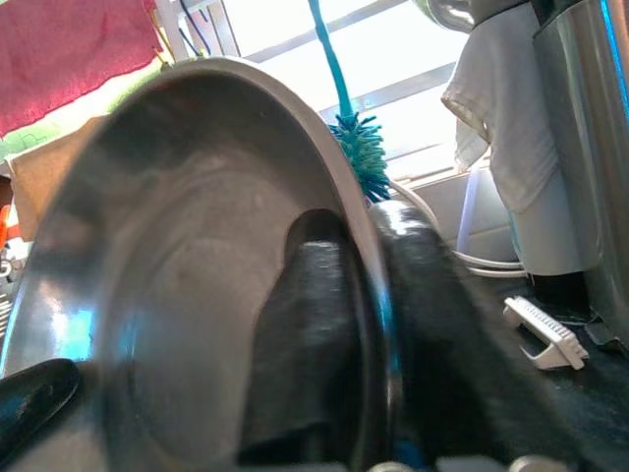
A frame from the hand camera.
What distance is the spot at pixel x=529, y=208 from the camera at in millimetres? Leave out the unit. 338
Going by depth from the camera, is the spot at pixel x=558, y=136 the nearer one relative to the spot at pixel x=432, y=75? yes
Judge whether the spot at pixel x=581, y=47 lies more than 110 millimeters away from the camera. yes
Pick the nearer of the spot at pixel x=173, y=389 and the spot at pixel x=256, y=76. spot at pixel x=256, y=76
